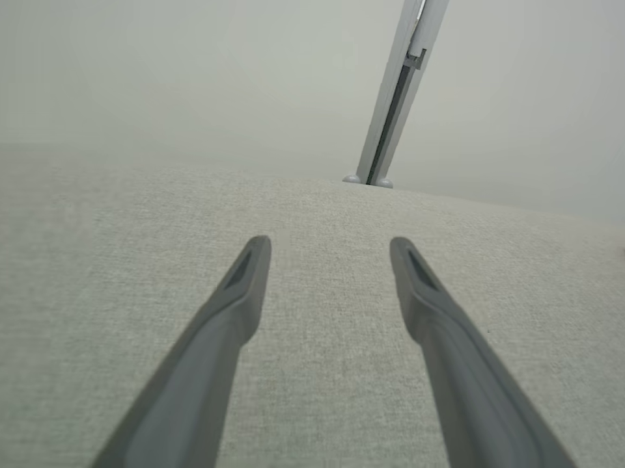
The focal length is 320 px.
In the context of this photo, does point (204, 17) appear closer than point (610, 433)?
No

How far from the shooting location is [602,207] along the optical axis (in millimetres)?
753

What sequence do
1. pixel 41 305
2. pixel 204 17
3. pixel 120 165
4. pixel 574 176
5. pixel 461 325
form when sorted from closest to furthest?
pixel 461 325
pixel 41 305
pixel 120 165
pixel 204 17
pixel 574 176

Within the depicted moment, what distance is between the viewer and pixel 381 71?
1.827 ft

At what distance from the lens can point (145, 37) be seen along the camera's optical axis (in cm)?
51.2

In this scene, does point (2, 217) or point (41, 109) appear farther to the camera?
point (41, 109)

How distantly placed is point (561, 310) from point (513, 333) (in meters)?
0.063

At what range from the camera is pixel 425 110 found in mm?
610

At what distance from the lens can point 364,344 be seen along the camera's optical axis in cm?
18.2

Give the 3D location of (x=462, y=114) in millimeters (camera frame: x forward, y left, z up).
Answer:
(615, -308, 247)

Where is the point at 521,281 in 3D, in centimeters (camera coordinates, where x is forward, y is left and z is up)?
(25.0, -17.5, -4.0)

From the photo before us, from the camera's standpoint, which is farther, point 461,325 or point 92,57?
point 92,57

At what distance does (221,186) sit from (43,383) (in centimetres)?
20.2

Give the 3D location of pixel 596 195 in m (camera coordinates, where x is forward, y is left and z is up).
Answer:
(0.732, -0.729, 0.097)

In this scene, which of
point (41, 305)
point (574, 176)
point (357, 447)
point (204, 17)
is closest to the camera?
point (357, 447)

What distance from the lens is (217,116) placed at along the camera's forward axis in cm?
59.3

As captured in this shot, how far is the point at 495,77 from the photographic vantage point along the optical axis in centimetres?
57.3

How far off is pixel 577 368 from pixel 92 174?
40.5 centimetres

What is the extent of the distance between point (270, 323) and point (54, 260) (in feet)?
0.452

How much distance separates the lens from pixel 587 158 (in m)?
0.673

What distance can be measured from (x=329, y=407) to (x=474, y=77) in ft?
2.122

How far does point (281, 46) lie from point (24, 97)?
45.1cm

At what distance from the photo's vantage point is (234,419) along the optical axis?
14.3cm
